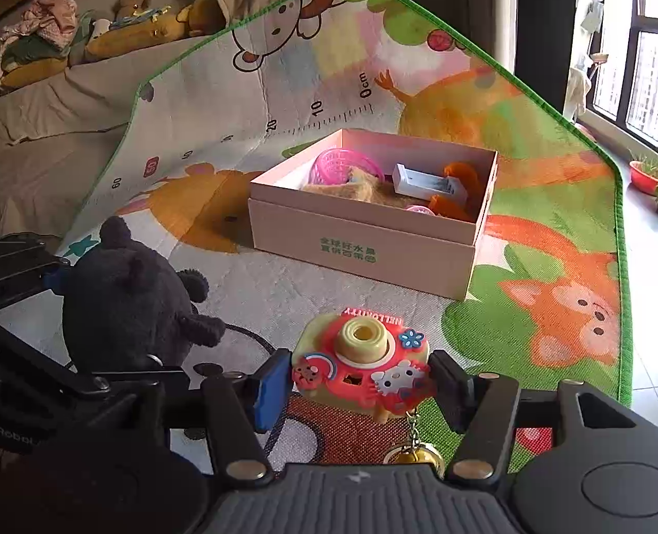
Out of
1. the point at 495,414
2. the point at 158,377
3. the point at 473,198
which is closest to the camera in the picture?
the point at 495,414

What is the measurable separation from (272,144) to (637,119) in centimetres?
315.1

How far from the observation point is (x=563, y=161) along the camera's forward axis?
460 mm

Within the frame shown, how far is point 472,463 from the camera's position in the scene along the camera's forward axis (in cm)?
5.6

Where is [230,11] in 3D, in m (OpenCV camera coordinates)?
(-0.345, -0.851, 1.054)

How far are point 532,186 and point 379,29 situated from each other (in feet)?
1.216

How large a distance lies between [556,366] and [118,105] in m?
1.596

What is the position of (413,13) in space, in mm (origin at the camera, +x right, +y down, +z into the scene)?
(133, -427, 532)

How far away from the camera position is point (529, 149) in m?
0.489

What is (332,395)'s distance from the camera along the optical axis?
0.125 m

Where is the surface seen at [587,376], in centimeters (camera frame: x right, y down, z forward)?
(17.8, 7.7, 21.6)

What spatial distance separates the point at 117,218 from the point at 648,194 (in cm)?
258.4

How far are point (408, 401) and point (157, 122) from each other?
89.1 centimetres

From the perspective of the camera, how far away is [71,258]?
1.136 ft

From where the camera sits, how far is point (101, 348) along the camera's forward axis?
143mm

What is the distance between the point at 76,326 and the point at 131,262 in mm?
40

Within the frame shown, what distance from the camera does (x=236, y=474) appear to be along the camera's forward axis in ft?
0.180

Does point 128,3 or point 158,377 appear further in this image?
point 128,3

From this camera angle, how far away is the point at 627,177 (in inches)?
75.51

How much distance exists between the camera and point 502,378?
91mm

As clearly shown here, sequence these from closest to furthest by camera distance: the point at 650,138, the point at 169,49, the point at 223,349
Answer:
the point at 223,349, the point at 169,49, the point at 650,138

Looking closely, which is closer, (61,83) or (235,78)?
(235,78)

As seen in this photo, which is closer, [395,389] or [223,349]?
[395,389]
